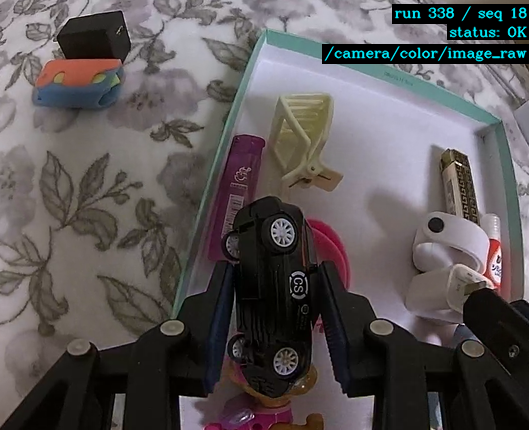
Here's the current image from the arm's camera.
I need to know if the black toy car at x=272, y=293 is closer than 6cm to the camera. Nope
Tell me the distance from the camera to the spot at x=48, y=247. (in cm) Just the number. 16.3
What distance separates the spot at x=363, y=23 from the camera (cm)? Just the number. 26.9
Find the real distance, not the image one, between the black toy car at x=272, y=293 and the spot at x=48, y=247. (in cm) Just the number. 15.2
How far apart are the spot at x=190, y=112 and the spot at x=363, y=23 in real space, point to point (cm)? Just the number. 21.2
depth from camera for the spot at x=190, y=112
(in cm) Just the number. 20.6
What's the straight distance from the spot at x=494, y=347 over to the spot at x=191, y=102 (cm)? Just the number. 22.8
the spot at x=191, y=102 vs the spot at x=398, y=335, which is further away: spot at x=191, y=102
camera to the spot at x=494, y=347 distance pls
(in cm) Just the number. 9.0
